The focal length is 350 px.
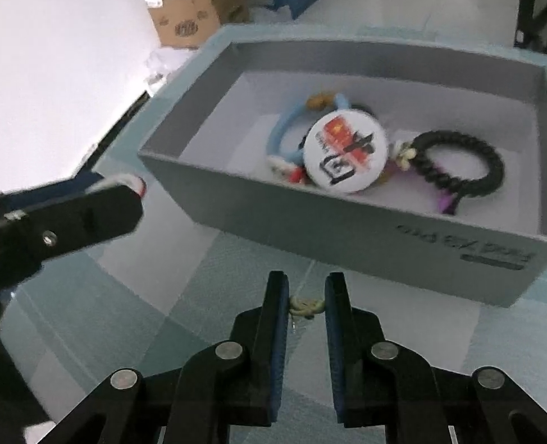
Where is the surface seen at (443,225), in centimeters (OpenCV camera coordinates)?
(5.1, 0.2, 9.6)

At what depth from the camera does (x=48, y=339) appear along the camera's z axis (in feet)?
0.633

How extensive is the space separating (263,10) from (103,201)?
1109 millimetres

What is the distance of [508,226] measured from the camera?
139 millimetres

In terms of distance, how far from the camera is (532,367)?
108 millimetres

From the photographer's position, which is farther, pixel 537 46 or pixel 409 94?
pixel 537 46

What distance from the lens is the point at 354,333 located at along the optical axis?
0.284 feet

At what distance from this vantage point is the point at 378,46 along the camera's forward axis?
6.02 inches

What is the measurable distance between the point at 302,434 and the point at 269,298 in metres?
0.074

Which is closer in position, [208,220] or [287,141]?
[208,220]

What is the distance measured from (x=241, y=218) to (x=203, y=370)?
3.82 inches

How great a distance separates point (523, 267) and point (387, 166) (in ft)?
0.314

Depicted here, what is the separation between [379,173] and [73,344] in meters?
0.208

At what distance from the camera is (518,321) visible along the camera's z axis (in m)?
0.120

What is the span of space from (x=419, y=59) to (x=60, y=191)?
7.29 inches

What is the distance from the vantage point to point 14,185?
0.785 meters

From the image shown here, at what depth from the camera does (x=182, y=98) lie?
174 millimetres

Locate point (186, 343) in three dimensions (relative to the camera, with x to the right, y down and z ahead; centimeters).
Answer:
(-4.5, 6.2, 16.7)

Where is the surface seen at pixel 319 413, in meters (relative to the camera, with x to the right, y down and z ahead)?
(0.018, 0.083, 0.131)

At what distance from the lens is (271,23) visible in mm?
962

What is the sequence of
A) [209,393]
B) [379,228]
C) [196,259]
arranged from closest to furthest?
[209,393]
[379,228]
[196,259]

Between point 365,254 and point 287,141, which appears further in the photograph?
point 287,141

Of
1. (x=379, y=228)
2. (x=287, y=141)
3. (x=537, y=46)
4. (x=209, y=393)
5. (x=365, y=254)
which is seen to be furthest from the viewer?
(x=537, y=46)
